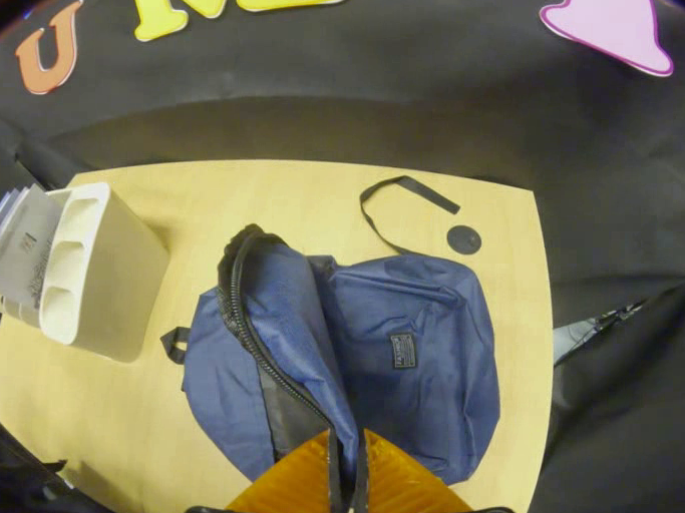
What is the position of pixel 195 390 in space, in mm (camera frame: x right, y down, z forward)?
(-203, 199, 369)

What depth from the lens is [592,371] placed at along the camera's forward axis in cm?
69.7

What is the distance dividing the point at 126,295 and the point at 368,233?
0.385 meters

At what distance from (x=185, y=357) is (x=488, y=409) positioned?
0.412 metres

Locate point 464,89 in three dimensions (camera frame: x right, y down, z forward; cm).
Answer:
(15.4, -25.5, 34.9)

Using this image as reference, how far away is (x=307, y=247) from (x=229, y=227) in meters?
0.151

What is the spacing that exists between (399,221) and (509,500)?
50.8 cm

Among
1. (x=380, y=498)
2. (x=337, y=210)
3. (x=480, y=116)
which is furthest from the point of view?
(x=337, y=210)

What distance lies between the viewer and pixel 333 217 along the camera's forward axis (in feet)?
1.718

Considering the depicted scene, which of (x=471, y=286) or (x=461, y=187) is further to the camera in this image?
(x=461, y=187)

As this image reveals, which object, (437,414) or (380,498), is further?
(437,414)

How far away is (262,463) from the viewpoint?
0.309m

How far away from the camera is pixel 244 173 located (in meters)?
0.602

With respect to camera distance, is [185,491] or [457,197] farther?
[457,197]

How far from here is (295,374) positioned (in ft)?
0.452

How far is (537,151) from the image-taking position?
41.3 centimetres

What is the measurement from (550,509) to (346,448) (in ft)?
3.257

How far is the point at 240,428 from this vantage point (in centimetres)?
34.0

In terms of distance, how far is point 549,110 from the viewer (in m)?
0.329

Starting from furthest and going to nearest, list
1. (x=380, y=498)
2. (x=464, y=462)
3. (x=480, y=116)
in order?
(x=480, y=116) → (x=464, y=462) → (x=380, y=498)

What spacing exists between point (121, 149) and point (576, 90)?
2.920ft

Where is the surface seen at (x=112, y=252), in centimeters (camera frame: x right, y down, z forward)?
(-31.4, -1.7, 36.1)

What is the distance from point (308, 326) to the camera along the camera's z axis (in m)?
0.149
